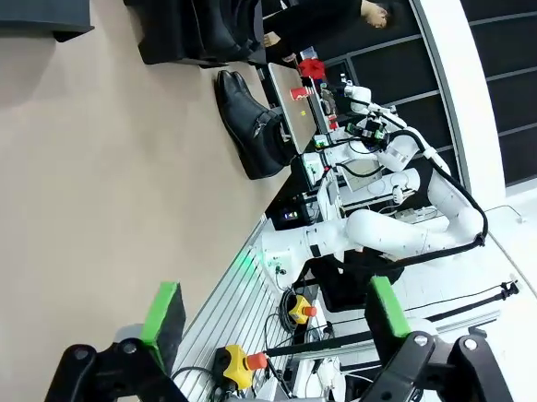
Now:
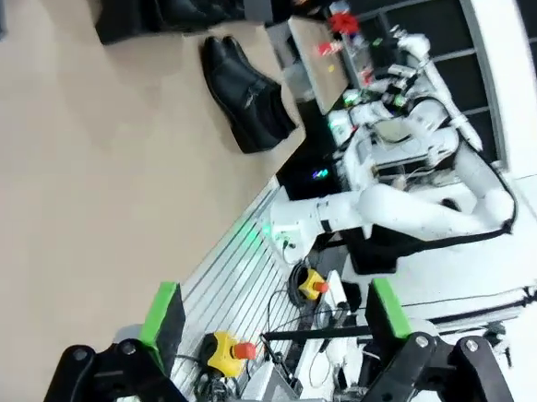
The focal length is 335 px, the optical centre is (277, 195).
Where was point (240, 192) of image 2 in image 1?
[249, 212]
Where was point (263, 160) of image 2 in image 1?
[263, 188]
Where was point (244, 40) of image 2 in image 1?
[245, 77]
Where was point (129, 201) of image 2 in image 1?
[170, 206]
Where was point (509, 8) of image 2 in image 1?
[471, 49]
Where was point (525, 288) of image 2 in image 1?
[502, 284]
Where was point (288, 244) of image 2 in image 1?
[279, 270]
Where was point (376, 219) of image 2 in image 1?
[362, 241]
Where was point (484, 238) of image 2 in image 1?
[458, 251]
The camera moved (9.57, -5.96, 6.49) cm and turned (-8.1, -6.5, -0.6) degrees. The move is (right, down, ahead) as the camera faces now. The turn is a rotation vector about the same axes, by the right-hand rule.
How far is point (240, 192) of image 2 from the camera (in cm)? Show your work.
Match in image 1: (249, 212)
Lens distortion: small
Corrected for the turn = (249, 212) rotated by (8.1, 6.5, 0.6) degrees = (287, 164)
Parallax in x = 287 − 240 = 47 px
Pixels from centre = 287 − 277 = 10 px
Depth = (focal length × move right − pixels from centre × move ahead) ÷ parallax = (335 × 9.57 − 10 × 6.49) ÷ 47 = (3205.95 − 64.9) ÷ 47 = 3141.05 ÷ 47 = 66.8 cm
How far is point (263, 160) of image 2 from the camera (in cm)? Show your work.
Match in image 1: (263, 188)
Lens distortion: small
Corrected for the turn = (263, 188) rotated by (8.1, 6.5, 0.6) degrees = (302, 140)
Parallax in x = 302 − 263 = 39 px
Pixels from centre = 302 − 277 = 25 px
Depth = (focal length × move right − pixels from centre × move ahead) ÷ parallax = (335 × 9.57 − 25 × 6.49) ÷ 39 = (3205.95 − 162.25) ÷ 39 = 3043.7 ÷ 39 = 78.0 cm
